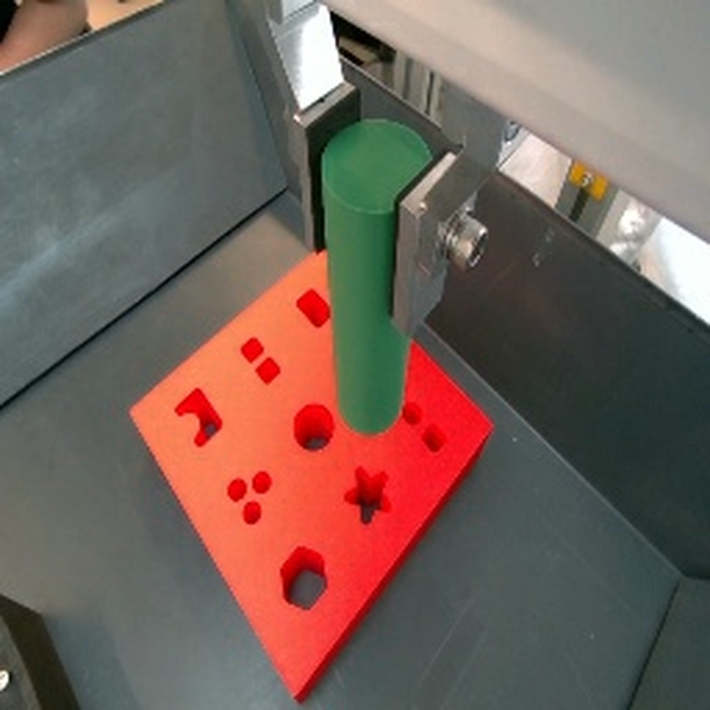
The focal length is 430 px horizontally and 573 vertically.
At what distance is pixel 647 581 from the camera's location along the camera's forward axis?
1.211 ft

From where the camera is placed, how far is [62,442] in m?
0.413

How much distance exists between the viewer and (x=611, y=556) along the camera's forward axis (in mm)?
377

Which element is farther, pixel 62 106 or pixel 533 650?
pixel 62 106

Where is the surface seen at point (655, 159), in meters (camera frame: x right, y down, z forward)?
(0.044, -0.021, 0.062)

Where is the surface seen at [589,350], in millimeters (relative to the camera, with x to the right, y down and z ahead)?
(203, -2, 360)

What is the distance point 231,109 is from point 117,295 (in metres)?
0.220

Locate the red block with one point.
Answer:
[306, 445]

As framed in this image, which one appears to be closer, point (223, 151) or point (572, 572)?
point (572, 572)

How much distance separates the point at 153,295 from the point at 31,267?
116 mm

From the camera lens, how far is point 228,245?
52.6 cm

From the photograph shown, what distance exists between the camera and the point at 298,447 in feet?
1.192

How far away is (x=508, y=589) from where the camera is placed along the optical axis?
36.4 centimetres

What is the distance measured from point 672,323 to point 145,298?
0.496 m

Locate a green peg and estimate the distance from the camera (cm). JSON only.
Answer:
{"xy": [370, 278], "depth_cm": 12.8}

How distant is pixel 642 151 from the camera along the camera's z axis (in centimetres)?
6.3

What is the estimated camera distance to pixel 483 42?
73 mm

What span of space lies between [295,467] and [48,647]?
0.212 m

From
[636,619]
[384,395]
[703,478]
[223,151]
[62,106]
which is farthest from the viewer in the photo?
[223,151]
